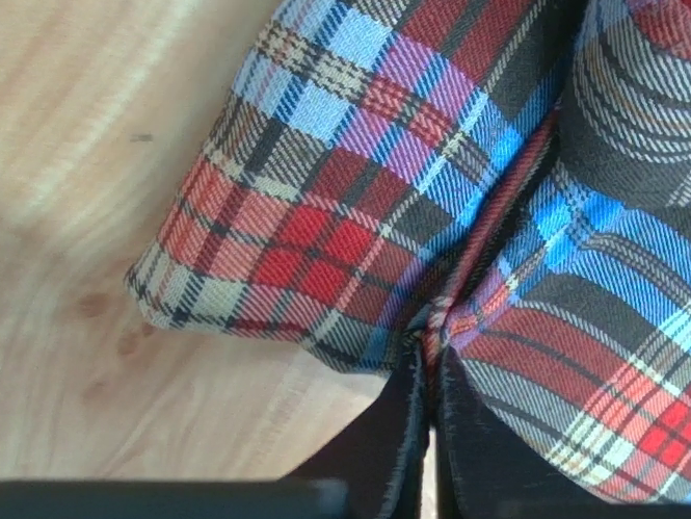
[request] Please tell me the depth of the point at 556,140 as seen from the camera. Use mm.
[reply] 130 mm
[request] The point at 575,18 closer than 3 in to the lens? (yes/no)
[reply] No
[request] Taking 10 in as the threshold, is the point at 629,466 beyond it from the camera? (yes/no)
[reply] No
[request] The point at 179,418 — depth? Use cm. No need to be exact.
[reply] 15 cm
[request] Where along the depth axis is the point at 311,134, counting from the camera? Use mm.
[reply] 122 mm
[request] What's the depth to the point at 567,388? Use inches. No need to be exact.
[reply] 6 in
